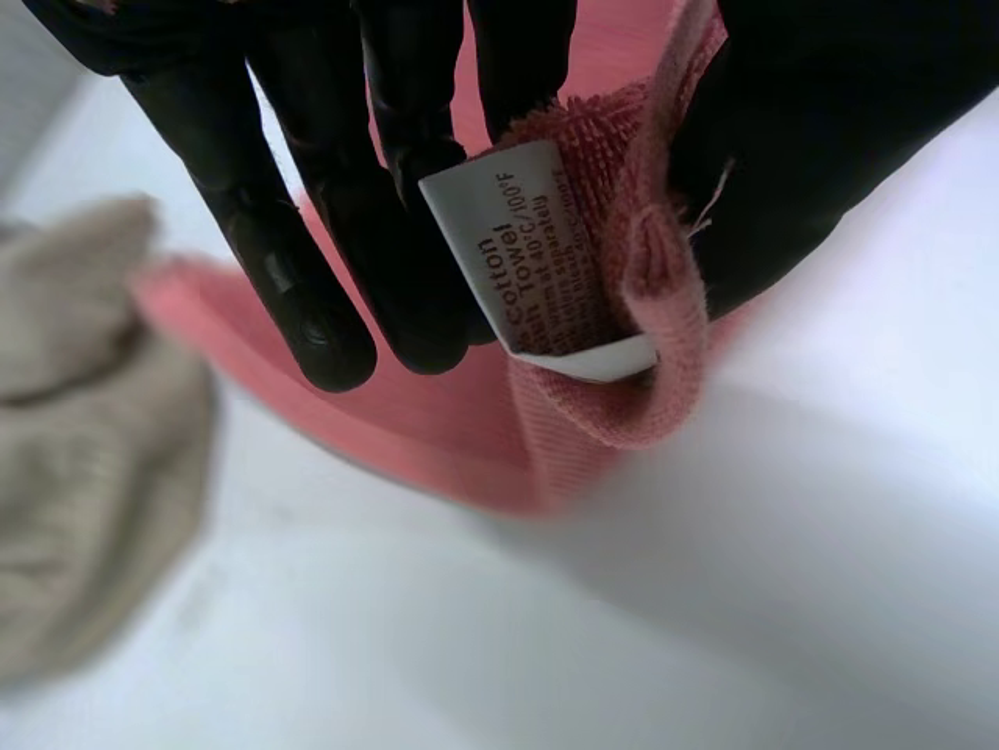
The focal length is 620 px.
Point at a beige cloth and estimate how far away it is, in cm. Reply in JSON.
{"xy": [78, 453], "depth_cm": 23.4}
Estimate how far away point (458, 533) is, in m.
0.21
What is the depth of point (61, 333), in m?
0.26
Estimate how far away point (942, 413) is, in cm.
17.3
